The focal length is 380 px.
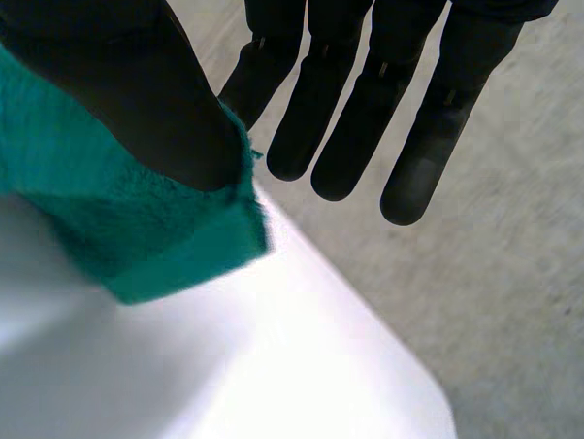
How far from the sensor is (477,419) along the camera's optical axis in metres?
0.585

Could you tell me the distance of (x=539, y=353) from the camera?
0.544 metres

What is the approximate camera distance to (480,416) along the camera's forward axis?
1.912ft

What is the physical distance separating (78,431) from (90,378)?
2.7 centimetres

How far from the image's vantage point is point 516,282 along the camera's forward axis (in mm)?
538

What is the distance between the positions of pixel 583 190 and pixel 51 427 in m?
0.600

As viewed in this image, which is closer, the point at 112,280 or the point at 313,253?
the point at 112,280

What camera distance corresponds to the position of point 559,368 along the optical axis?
21.22 inches

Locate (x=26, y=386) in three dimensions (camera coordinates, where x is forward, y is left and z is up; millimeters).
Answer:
(178, 125, -79)

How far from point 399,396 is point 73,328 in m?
0.389

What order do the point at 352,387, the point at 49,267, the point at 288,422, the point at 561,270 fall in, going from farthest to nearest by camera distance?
the point at 561,270 → the point at 352,387 → the point at 288,422 → the point at 49,267

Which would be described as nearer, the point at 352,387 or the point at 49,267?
the point at 49,267

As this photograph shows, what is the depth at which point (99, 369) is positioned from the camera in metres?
0.208

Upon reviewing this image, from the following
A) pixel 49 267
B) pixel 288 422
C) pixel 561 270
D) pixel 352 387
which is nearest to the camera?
pixel 49 267

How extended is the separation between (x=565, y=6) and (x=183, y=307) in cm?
56.9

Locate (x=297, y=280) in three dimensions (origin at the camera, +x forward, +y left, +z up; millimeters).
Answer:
(480, -6, -76)

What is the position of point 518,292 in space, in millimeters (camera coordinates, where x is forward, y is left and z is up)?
(539, -317, -102)

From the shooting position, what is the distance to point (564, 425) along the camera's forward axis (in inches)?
21.67

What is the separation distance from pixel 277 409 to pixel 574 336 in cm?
46.0

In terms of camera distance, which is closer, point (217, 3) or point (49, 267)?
point (49, 267)

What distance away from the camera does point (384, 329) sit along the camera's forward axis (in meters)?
0.591

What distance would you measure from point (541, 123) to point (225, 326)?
476 mm

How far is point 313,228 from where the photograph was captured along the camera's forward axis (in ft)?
1.996
